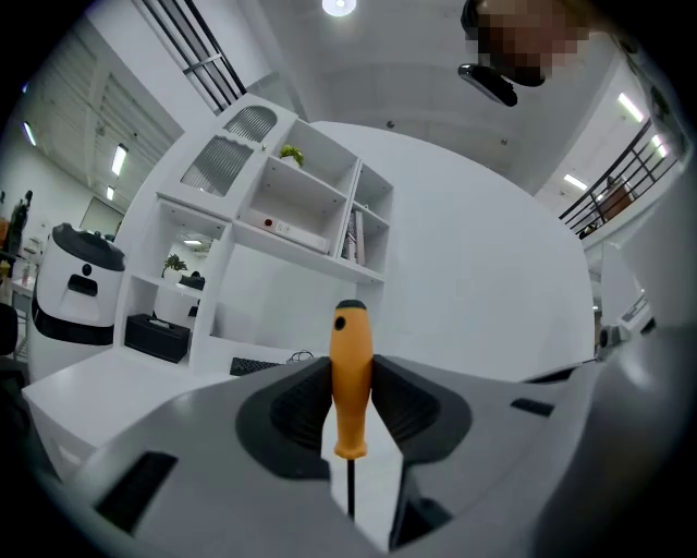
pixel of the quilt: No quilt in this image
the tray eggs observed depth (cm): Not in view
farther from lens, the point at (345, 329) or the point at (417, 154): point at (417, 154)
